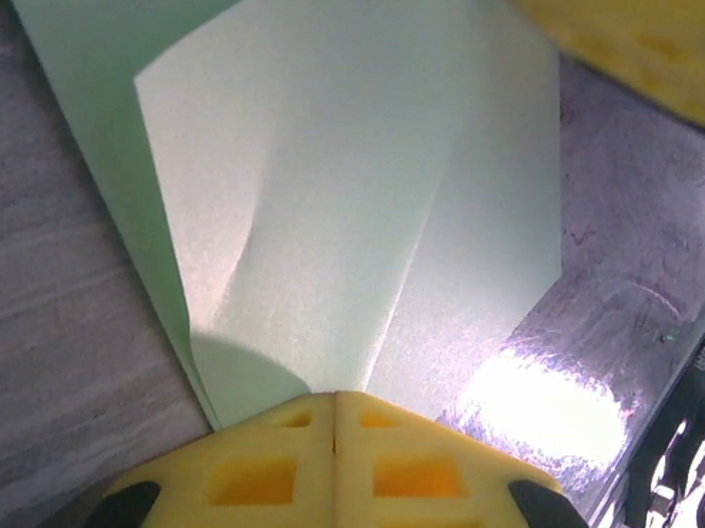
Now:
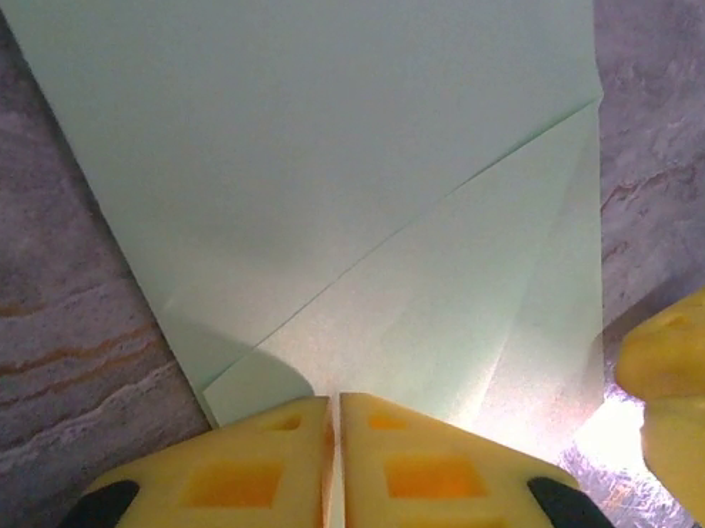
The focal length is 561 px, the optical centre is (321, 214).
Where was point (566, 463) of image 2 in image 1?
[509, 370]
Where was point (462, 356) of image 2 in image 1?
[395, 194]
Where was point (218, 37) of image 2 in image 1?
out of view
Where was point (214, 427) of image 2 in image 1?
on the gripper
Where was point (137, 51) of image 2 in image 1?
out of view
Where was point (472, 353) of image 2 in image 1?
[407, 194]
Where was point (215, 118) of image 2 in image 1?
out of view
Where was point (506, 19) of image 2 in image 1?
out of view
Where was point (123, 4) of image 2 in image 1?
out of view
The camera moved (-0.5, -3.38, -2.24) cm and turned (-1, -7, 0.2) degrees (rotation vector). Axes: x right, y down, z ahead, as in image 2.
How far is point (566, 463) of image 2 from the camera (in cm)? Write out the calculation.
In image 1: (509, 370)
Lens distortion: small
Without the rotation = (509, 370) rotated by (1, 7, -0.2) degrees = (588, 366)
Parallax in y = 366 − 463 = -97 px
Pixels from centre = 366 − 214 = 152 px
Depth = (focal length × move down − pixels from centre × move ahead) ÷ parallax = (561 × (-3.38) − 152 × (-2.24)) ÷ (-97) = (-1896.18 − (-340.48)) ÷ (-97) = -1555.7 ÷ (-97) = 16.0 cm
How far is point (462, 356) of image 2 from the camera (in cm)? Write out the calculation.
In image 1: (395, 194)
Lens distortion: small
Without the rotation = (395, 194) rotated by (1, 7, -0.2) degrees = (466, 183)
Parallax in y = 183 − 356 = -173 px
Pixels from centre = 183 − 214 = -31 px
Depth = (focal length × move down − pixels from centre × move ahead) ÷ parallax = (561 × (-3.38) − (-31) × (-2.24)) ÷ (-173) = (-1896.18 − 69.44) ÷ (-173) = -1965.62 ÷ (-173) = 11.4 cm
